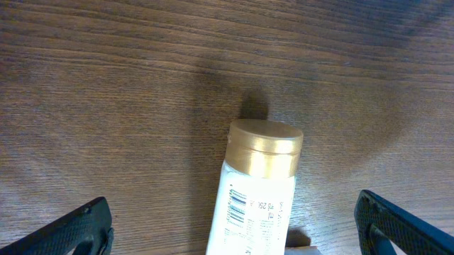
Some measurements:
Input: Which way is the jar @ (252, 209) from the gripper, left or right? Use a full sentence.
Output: Compared with the jaws, the jar @ (252, 209) is off to the right.
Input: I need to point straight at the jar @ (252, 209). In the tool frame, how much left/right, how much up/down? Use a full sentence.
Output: To center the jar @ (252, 209) on the tool axis, the gripper moves 0.6 inches to the right and 1.4 inches down.
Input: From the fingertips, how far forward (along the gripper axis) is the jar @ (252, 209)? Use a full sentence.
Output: Along where the gripper points, the separation between its tips and the jar @ (252, 209) is 1.4 inches.
